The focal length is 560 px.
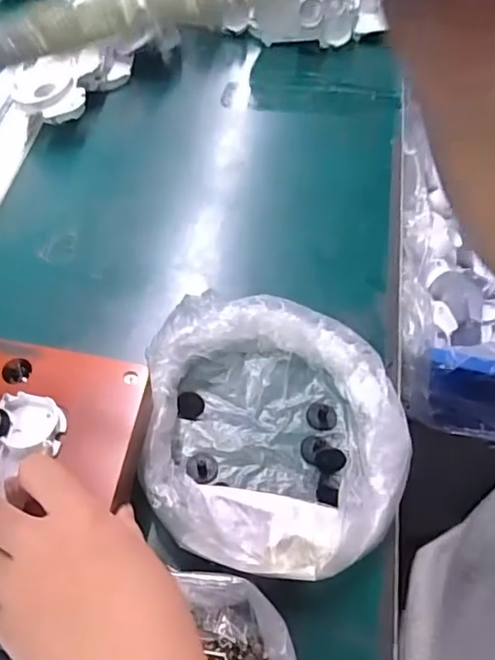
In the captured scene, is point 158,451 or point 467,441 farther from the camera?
point 467,441

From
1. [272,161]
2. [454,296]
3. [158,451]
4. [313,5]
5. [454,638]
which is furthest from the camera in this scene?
[454,296]

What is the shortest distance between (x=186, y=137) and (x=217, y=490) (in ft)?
1.179

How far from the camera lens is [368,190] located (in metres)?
0.536

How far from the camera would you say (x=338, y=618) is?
31.4 centimetres

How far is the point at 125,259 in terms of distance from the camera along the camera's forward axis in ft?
1.502

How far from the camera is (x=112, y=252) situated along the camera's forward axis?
18.16 inches

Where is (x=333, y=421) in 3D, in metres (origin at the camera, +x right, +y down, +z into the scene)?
(0.056, 0.064, 0.386)

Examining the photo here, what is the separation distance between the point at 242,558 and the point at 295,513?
43 millimetres

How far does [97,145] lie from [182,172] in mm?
84

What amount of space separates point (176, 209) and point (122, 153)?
84 mm

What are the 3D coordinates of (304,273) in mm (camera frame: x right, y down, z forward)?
(43, -43, 473)

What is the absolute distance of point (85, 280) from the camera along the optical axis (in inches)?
17.42

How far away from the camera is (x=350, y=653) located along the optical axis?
12.00 inches

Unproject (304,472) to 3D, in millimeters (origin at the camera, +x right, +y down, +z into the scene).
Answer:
(35, 94, 362)

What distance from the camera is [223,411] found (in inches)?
15.13

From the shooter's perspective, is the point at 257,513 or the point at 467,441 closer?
the point at 257,513

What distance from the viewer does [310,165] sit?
0.556m

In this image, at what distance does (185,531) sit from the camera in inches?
11.93

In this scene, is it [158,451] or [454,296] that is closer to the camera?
[158,451]

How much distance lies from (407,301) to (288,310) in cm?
25.5

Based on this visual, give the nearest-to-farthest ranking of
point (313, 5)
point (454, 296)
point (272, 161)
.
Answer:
point (272, 161) < point (313, 5) < point (454, 296)

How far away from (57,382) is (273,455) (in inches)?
5.87
